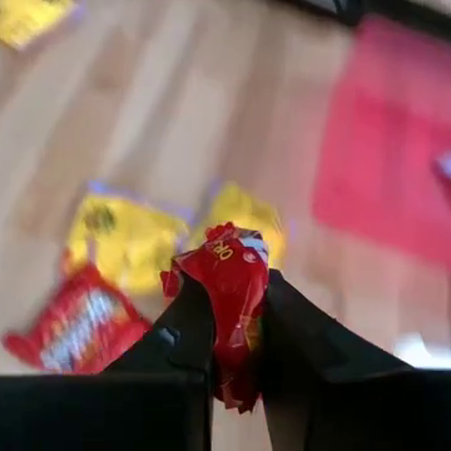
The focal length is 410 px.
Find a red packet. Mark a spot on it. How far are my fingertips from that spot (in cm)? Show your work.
Where the fingertips would meet: pixel (240, 293), depth ~ 10.9 cm
Red packet: pixel (90, 326), depth ~ 26.5 cm
Ahead = object depth - fingertip depth = 26.5 - 10.9 = 15.6 cm
Right of the fingertips ~ -8.2 cm
Down from the fingertips ~ 4.8 cm
Distance = sqrt(ahead**2 + right**2 + down**2) = sqrt(15.6**2 + (-8.2)**2 + 4.8**2) = 18.3 cm
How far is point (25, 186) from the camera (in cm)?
30.4
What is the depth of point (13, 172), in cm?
30.6
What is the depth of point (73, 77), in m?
0.351
